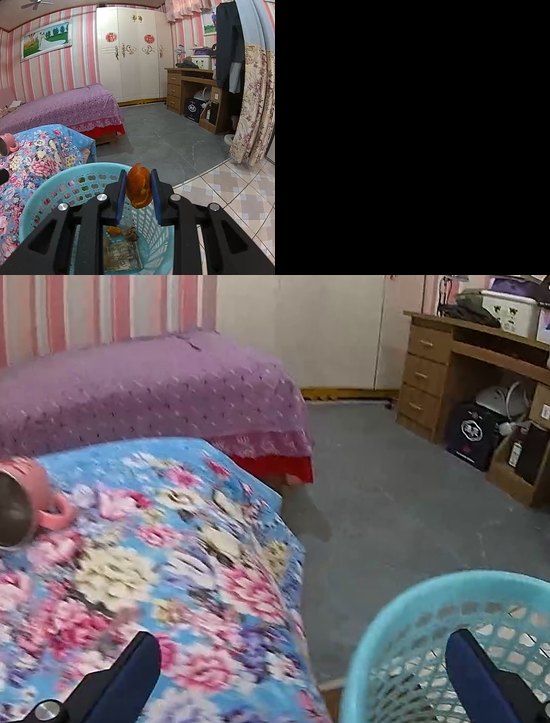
| which farther the purple bed at (94, 394) vs the light blue plastic basket at (364, 674) | The purple bed. |
| line length the purple bed at (94, 394) to the tipped pink mug at (17, 507) | 71.1cm. |
| depth of pixel (137, 688) | 8.9cm. |
| lens-to-pixel (2, 646) distance | 18.6cm. |
| the tipped pink mug at (17, 507) camera distance | 28.6cm. |
| deeper of the floral cloth at (195, 692) and pixel (349, 636) | Pixel (349, 636). |
